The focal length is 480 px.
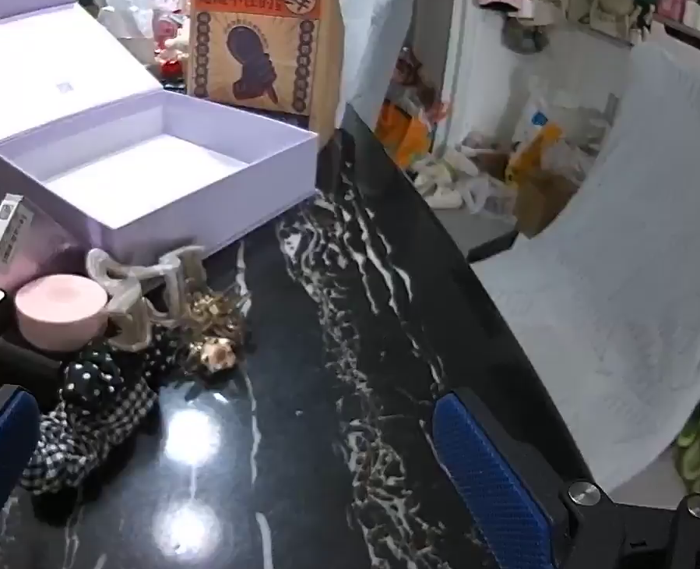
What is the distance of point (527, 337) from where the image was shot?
723mm

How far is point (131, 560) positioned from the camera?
0.169 metres

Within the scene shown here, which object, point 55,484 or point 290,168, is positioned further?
point 290,168

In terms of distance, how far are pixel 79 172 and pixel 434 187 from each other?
1766 millimetres

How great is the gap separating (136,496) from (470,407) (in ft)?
0.555

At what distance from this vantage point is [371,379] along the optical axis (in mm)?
280

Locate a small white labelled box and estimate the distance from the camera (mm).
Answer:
(2,235), 191 mm

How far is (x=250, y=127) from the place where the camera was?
1.475 ft

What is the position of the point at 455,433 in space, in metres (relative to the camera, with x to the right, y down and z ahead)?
(0.026, 0.035, 0.108)

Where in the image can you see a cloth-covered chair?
[660,262]

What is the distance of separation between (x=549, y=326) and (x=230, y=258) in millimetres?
586

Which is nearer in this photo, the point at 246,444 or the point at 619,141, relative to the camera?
the point at 246,444

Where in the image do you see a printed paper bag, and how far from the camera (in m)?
(263, 28), 0.429 m

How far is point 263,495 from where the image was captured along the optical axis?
0.691 ft

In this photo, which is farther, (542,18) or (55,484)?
(542,18)

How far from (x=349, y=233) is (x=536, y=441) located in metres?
0.226

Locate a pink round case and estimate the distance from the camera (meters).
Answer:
(61,312), 0.202 meters

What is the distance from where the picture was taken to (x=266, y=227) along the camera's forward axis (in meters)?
0.389

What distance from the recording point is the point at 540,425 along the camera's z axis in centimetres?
26.7

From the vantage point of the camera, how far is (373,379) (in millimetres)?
279

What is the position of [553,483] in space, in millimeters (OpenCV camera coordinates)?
(40, 37, 80)

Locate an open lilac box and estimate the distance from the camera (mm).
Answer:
(162, 168), 446 mm
